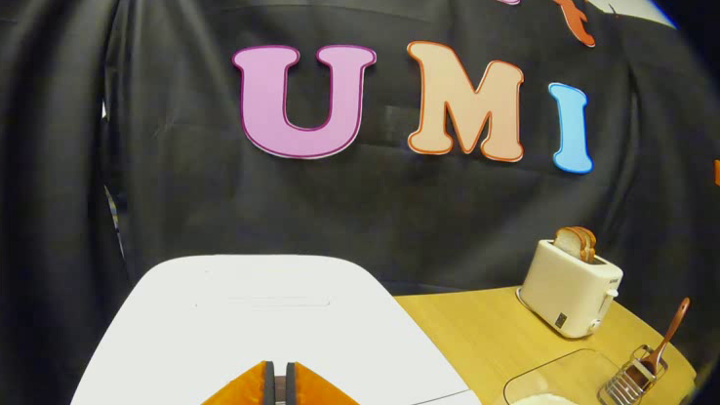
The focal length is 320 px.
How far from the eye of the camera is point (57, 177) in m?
0.379

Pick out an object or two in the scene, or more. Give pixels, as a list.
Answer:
- shut rice cooker (254, 333)

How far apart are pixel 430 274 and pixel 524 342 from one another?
309mm

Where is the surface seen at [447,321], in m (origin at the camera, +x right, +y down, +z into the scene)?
(0.188, 0.262, 0.574)

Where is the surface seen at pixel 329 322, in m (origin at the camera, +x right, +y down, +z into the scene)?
(-0.020, 0.102, 0.218)

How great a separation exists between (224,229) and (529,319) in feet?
2.421

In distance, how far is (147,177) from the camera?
0.569 metres

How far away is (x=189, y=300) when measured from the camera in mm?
213

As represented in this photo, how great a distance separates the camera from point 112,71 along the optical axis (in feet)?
1.571

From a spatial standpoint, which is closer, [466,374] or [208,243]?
[466,374]

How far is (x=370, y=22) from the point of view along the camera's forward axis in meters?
0.625

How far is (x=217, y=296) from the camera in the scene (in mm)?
227

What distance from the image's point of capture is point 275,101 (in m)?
0.628

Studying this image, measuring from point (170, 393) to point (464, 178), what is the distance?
2.365 feet

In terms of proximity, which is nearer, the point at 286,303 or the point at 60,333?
the point at 286,303

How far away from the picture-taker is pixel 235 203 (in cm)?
64.0

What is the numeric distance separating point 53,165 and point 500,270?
3.523ft
